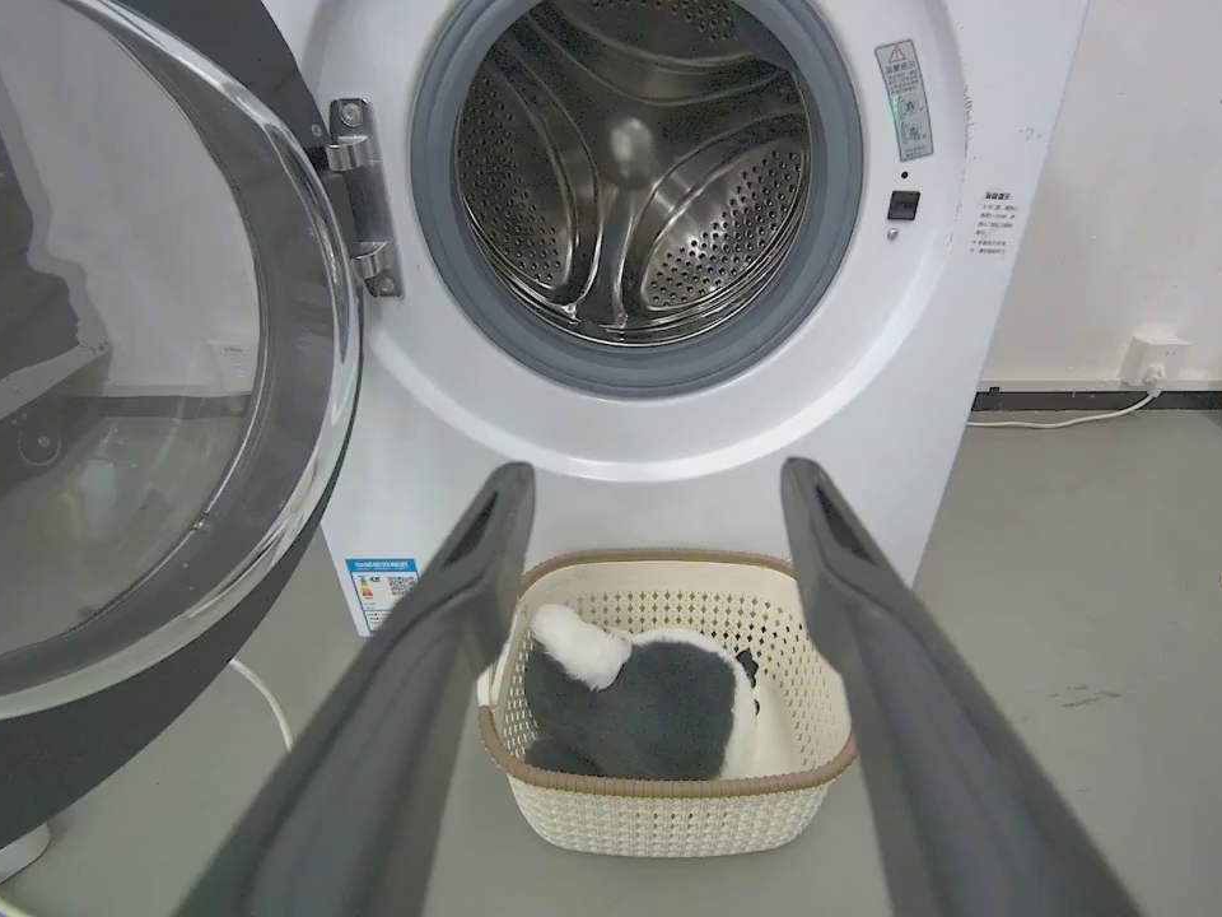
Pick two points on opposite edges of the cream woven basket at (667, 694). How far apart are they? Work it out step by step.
Actual size ~ 25.6 cm
Endpoints: (667, 552), (667, 856)
Apparent size = 856 - 552 = 304 px
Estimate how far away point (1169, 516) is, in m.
0.937
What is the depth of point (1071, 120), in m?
0.934
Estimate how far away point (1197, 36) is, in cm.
87.9
